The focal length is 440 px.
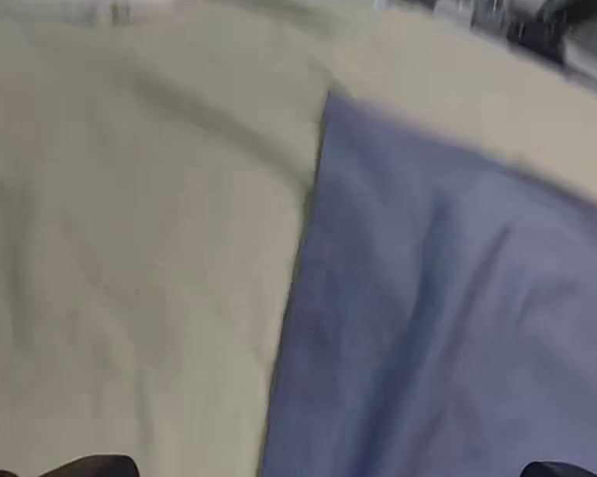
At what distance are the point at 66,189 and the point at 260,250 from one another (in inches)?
6.00

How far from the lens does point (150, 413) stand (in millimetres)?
209

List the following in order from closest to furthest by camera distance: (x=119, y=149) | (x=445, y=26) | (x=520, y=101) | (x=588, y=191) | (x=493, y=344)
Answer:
(x=493, y=344), (x=119, y=149), (x=588, y=191), (x=520, y=101), (x=445, y=26)

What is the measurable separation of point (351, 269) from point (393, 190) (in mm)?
109

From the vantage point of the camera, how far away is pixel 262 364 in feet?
0.804

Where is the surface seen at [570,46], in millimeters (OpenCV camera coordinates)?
(1703, -1278, 2296)

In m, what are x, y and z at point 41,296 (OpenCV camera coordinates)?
(-0.156, 0.033, 0.237)

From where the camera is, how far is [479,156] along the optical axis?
0.467m

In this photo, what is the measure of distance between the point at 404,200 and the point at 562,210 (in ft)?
0.699

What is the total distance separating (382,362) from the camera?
25.8 cm

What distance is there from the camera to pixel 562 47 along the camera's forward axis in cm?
221.7

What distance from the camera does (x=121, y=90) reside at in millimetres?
395

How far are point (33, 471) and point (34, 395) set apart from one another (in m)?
0.041

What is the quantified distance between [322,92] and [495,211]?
22.9cm

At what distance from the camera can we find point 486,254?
35.2cm

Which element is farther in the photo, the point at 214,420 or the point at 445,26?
the point at 445,26

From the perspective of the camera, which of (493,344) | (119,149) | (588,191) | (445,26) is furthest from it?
(445,26)

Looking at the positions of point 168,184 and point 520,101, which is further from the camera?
point 520,101

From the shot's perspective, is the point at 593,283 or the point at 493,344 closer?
the point at 493,344

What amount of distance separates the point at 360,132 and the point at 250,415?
304 millimetres

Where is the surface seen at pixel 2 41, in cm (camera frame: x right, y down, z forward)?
(-36.7, -24.8, 43.4)

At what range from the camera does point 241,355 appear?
0.245 meters

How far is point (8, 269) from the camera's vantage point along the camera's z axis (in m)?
0.243
